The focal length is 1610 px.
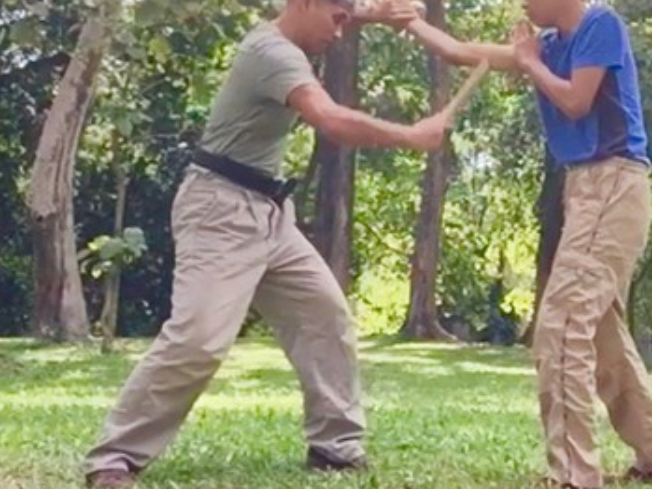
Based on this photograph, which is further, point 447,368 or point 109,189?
point 109,189

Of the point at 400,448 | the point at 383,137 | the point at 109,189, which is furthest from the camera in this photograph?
the point at 109,189

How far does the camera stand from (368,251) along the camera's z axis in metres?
48.6

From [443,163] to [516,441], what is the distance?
20.3 meters

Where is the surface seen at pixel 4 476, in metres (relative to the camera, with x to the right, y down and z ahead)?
(-1.26, 0.91, 6.42)

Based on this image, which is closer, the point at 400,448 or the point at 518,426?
the point at 400,448

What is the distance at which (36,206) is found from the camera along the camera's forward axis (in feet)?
71.4

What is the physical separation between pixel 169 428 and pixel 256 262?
28.9 inches

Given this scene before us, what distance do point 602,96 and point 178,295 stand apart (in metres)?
1.83

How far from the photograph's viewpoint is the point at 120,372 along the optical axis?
1649 cm

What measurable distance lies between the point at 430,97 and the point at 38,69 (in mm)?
9778

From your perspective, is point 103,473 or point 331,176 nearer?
point 103,473

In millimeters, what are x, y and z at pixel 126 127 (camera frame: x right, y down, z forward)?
(-2908, -1702, 23549)

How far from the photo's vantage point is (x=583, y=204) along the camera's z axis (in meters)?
6.25

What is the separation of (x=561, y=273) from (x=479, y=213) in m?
40.2

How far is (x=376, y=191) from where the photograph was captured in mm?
45613

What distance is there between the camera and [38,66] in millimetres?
33171

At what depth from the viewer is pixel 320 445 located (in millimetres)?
6794

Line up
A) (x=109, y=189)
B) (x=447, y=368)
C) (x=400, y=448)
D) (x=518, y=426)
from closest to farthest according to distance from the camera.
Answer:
(x=400, y=448) → (x=518, y=426) → (x=447, y=368) → (x=109, y=189)

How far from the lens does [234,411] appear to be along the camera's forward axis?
10380 mm

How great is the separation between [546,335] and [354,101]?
2071 centimetres

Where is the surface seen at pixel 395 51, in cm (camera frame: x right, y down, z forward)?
(133, -371, 3081)

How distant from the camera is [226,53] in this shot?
2530cm
